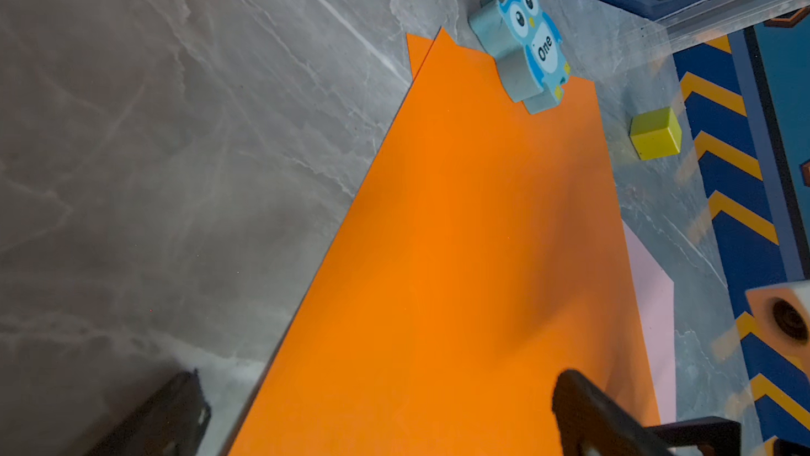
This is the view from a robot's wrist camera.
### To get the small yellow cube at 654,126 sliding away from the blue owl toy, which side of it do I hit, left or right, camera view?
left

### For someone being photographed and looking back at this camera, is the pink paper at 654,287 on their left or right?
left

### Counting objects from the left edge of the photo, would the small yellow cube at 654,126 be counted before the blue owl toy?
no

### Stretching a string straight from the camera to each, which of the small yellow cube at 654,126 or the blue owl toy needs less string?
the blue owl toy

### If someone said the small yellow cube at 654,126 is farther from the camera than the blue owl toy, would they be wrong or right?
right

